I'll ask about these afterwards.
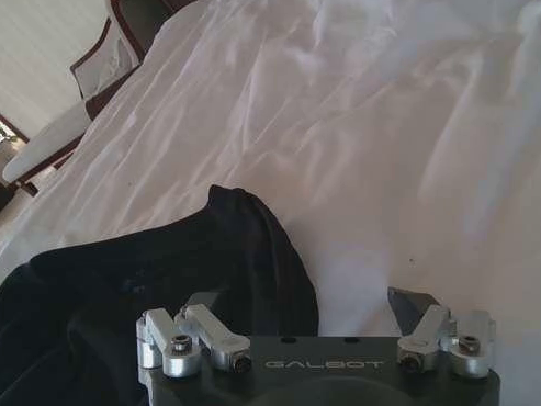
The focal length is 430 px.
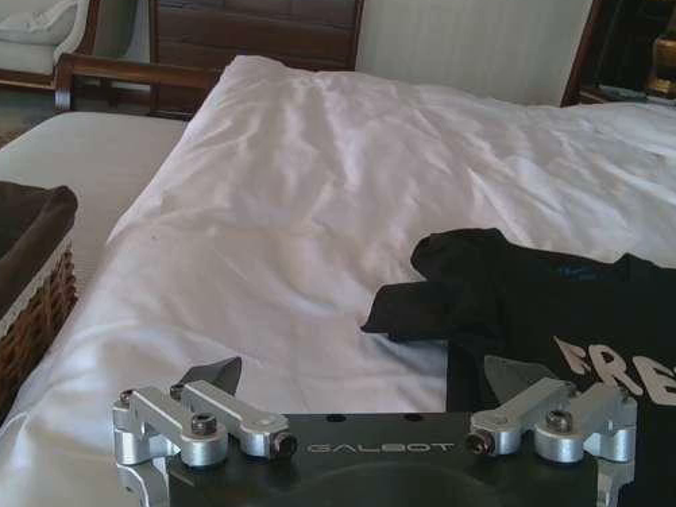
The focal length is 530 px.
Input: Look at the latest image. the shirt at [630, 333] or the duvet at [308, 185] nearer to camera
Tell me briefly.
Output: I'd say the shirt.
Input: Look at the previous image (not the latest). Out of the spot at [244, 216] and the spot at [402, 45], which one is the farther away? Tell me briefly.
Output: The spot at [402, 45] is further away.
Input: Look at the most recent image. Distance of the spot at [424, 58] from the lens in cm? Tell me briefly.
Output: Close to 345.9 cm.
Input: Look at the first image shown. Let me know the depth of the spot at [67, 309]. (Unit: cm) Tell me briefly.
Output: 33.9 cm, roughly.
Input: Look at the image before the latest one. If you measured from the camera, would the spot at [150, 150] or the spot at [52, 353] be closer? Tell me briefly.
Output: It looks like the spot at [52, 353] is nearer.
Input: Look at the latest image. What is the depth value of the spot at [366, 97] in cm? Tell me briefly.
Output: Roughly 128.9 cm from the viewpoint.
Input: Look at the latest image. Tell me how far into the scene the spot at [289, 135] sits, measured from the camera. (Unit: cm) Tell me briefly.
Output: Roughly 89.3 cm.
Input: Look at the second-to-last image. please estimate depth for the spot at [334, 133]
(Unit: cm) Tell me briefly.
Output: Its depth is about 33.8 cm.
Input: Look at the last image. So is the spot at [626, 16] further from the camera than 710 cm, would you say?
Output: No
